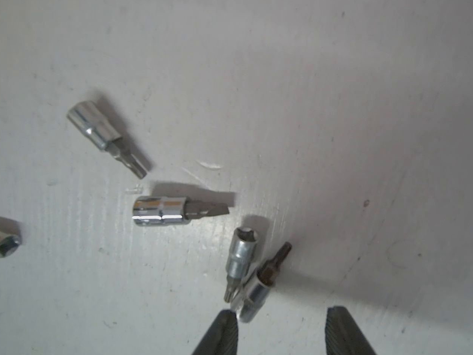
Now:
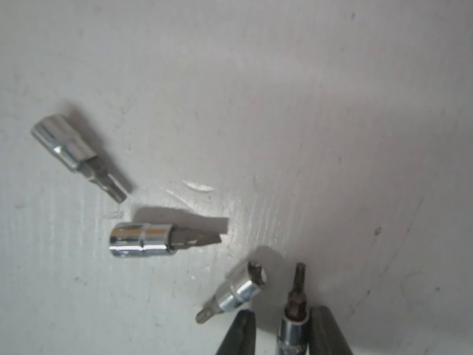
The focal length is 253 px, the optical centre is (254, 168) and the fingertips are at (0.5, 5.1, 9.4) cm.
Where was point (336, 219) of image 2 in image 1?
[329, 193]
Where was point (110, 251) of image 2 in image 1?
[132, 221]
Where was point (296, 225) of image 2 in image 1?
[295, 198]
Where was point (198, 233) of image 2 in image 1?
[209, 205]
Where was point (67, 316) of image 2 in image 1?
[91, 283]
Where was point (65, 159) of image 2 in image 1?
[95, 139]
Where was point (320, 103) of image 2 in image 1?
[318, 76]
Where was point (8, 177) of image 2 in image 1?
[42, 158]
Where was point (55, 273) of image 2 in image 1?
[81, 245]
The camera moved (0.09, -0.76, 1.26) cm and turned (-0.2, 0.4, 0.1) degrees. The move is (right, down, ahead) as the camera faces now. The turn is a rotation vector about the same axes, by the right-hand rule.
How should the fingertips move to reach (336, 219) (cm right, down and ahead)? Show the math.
In image 1: (329, 193)
Lens distortion: small
Corrected for the turn = (329, 193) rotated by (0.2, -0.4, -0.1) degrees = (327, 192)
Disparity in y = 192 − 219 = -27 px
Pixels from centre = 192 − 168 = 24 px
Depth = (focal length × move down − pixels from centre × move ahead) / disparity = (253 × (-0.76) − 24 × 1.26) / (-27) = (-192.28 − 30.24) / (-27) = -222.52 / (-27) = 8.2 cm
Right of the camera ≈ 2.7 cm
Down from the camera ≈ 1.5 cm
From the fingertips = (right, down, depth) − fingertips = (2.7, 1.5, 8.2) − (0.5, 5.1, 9.4) = (2.2, -3.6, -1.2) cm
Between the fingers? no
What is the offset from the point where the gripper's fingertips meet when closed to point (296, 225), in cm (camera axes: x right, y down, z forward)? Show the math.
In image 1: (295, 198)
Lens distortion: small
Corrected for the turn = (295, 198) rotated by (0.2, -0.4, -0.1) degrees = (293, 197)
Disparity in y = 197 − 225 = -28 px
Pixels from centre = 197 − 168 = 29 px
Depth = (focal length × move down − pixels from centre × move ahead) / disparity = (253 × (-0.76) − 29 × 1.26) / (-28) = (-192.28 − 36.54) / (-28) = -228.82 / (-28) = 8.2 cm
Right of the camera = (x − centre x) × depth / focal length = (296 − 254) × 8.2 / 253 = 1.4 cm
Down from the camera = (y − centre y) × depth / focal length = (225 − 168) × 8.2 / 253 = 1.8 cm
From the fingertips = (right, down, depth) − fingertips = (1.4, 1.8, 8.2) − (0.5, 5.1, 9.4) = (0.9, -3.3, -1.2) cm
Between the fingers? no
